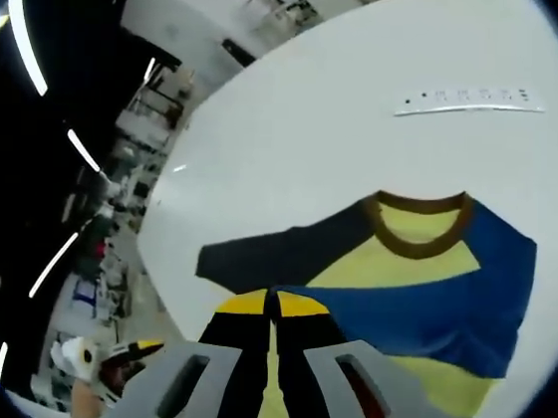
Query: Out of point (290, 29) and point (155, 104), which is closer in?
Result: point (290, 29)
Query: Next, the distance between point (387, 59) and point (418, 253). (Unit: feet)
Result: roughly 1.3 feet
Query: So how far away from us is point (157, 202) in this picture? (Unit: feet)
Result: roughly 3.9 feet
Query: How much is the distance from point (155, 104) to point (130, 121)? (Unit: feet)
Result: roughly 2.7 feet
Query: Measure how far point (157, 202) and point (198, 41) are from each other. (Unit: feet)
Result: roughly 7.5 feet
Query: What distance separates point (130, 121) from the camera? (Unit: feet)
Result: roughly 13.7 feet
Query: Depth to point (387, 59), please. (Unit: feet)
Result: roughly 1.1 feet
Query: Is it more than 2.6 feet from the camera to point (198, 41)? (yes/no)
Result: yes
